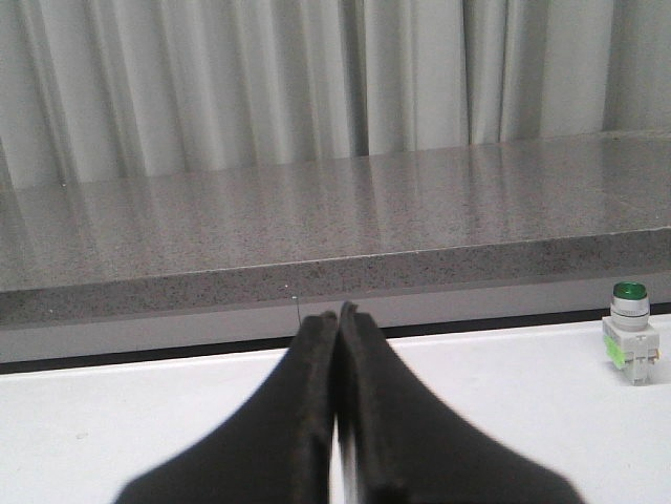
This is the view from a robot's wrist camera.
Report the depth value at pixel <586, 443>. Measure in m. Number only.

0.373

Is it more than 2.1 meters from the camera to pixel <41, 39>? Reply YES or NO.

NO

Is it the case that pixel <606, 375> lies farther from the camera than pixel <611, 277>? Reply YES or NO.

NO

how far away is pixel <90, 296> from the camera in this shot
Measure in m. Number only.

0.527

